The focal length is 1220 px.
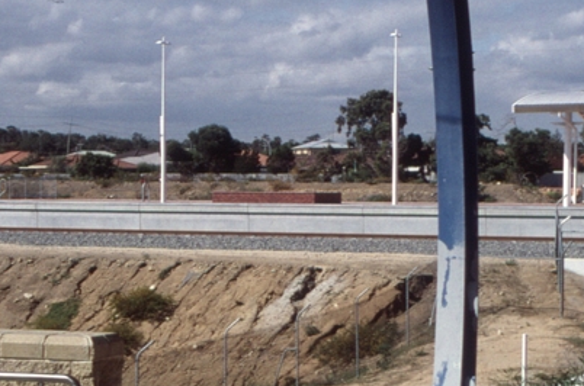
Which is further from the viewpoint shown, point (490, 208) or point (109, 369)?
point (490, 208)

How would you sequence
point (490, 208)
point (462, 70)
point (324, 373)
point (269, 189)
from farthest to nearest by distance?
point (269, 189) > point (490, 208) > point (324, 373) > point (462, 70)

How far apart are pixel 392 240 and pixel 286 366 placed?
856 cm

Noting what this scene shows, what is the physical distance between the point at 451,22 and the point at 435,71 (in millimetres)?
354

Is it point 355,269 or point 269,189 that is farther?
point 269,189

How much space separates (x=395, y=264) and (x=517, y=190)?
3798cm

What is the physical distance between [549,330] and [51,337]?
22.4 meters

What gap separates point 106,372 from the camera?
6.74 metres

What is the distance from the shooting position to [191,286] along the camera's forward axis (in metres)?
34.8

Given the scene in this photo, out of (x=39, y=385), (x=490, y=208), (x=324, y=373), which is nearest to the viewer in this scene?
(x=39, y=385)

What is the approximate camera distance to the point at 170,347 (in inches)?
1295

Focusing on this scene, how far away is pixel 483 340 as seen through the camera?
27756 millimetres

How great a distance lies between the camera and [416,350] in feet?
94.3

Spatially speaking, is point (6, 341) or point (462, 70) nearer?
point (6, 341)

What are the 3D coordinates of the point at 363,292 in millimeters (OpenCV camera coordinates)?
(1871, 2588, 31512)

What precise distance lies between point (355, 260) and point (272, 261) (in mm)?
2405

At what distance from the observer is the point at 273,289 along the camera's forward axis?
1312 inches

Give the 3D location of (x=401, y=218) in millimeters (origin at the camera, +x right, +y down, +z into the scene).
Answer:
(3489, 808, 38606)

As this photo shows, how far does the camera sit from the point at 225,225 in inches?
1599

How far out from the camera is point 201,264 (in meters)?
35.8

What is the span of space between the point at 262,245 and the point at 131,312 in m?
5.03

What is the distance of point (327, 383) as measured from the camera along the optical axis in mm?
27717

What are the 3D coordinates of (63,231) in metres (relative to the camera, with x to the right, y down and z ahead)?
(-7.65, 1.30, 41.01)
